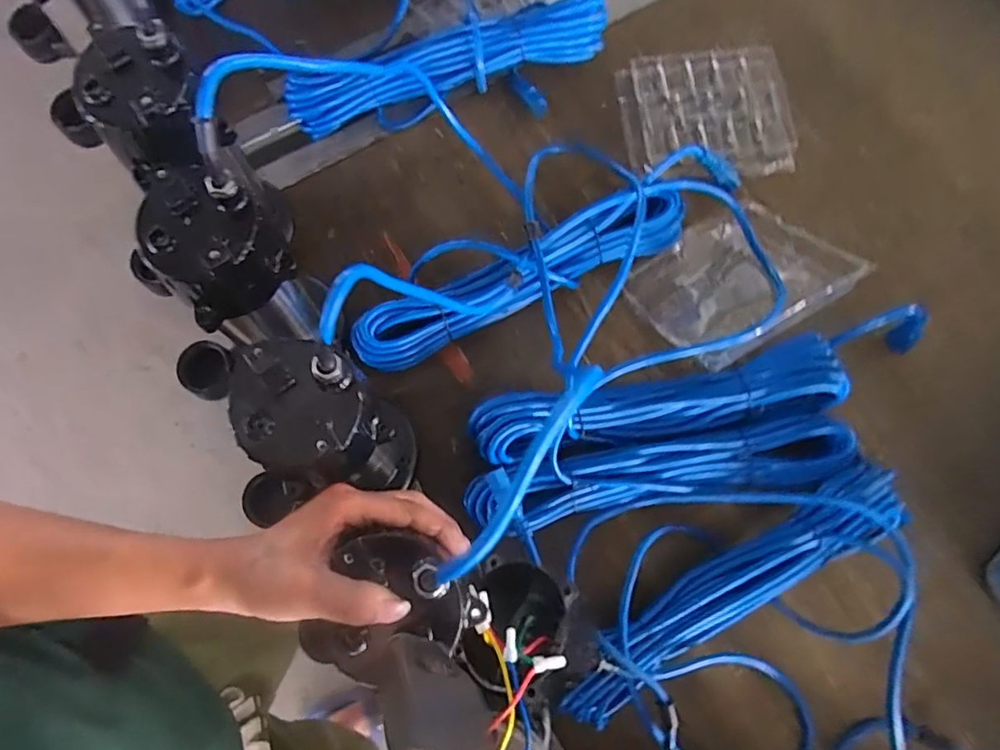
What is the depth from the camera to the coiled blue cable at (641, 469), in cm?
52.9
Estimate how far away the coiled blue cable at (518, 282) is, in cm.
56.9
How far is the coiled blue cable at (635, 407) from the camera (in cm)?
54.1
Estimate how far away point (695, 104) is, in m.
0.613
